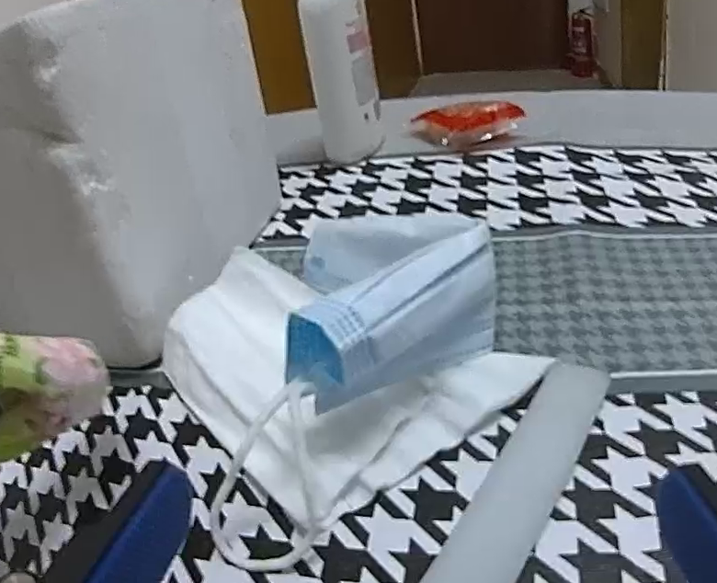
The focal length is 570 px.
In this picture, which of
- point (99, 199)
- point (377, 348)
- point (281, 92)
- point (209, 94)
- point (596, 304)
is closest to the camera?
point (377, 348)

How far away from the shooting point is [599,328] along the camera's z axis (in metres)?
0.21

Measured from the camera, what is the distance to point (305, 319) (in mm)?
156

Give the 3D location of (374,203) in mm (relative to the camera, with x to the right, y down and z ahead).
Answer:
(10, -55, 349)

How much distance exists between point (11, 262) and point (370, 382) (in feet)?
0.60

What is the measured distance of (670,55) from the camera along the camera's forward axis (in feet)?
5.51

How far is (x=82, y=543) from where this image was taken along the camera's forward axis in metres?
0.08

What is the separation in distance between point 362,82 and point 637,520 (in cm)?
34.4

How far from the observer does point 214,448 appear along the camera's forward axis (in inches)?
7.93

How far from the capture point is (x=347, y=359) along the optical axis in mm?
155

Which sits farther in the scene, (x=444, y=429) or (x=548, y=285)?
(x=548, y=285)

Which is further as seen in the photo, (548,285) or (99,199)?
(548,285)

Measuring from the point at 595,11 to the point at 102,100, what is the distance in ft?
12.00

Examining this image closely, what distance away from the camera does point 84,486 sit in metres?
0.19

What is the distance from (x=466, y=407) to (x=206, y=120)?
0.637 ft

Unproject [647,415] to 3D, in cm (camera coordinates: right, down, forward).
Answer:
(9.9, 4.3, 17.2)

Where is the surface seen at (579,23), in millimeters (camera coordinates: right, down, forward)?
(1388, -1760, 3161)

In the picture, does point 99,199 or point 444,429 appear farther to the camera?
point 99,199

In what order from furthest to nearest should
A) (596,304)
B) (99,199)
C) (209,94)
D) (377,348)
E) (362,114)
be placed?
(362,114) > (209,94) > (596,304) > (99,199) > (377,348)

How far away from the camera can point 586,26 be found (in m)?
3.14

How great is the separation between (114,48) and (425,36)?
12.557ft

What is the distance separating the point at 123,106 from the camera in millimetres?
215

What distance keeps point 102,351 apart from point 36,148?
10.0 centimetres
